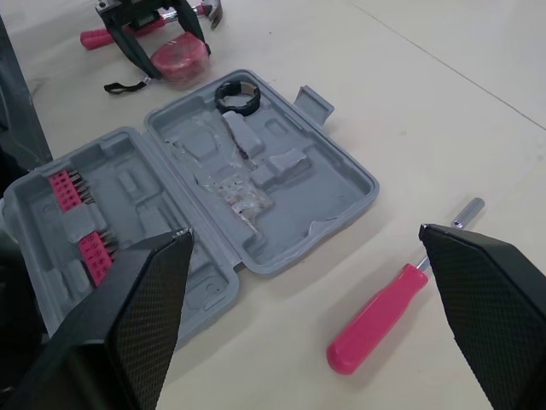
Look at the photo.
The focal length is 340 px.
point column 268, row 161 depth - 27.8 centimeters
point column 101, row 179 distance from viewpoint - 29.3 centimeters
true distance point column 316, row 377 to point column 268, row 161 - 16.3 centimeters
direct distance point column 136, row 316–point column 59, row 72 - 43.8 centimeters
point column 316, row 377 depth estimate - 20.6 centimeters
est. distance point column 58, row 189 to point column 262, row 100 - 19.6 centimeters
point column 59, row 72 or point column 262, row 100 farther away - Point column 59, row 72
